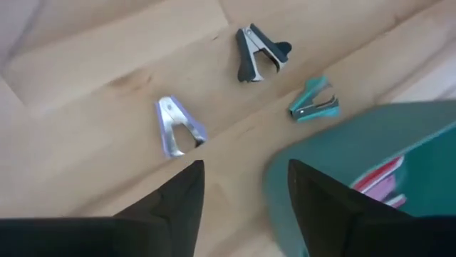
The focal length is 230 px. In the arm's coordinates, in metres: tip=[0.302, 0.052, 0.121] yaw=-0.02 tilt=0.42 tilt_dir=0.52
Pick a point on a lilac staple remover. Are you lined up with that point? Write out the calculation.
Lilac staple remover: pixel (171, 114)
Spot straight below the gripper: (193, 133)
Error right in the image ≈ -0.018 m
Error up in the image ≈ 0.018 m
Image right, in the arm's axes = (cos(yaw), sin(yaw)) = (cos(-0.02), sin(-0.02)) = (1.000, -0.020)
Image up, in the arm's axes = (-sin(yaw), cos(yaw)) = (0.020, 1.000)
Move = error right × image right + error up × image up = -0.018 × (1.000, -0.020) + 0.018 × (0.020, 1.000) = (-0.018, 0.018) m
New position = tip + move = (0.302, 0.052) + (-0.018, 0.018) = (0.284, 0.070) m
Length of the move = √((-0.018)² + 0.018²) = 0.025 m
Lined up (within 0.02 m)? 0.025 ≥ 0.02, so no
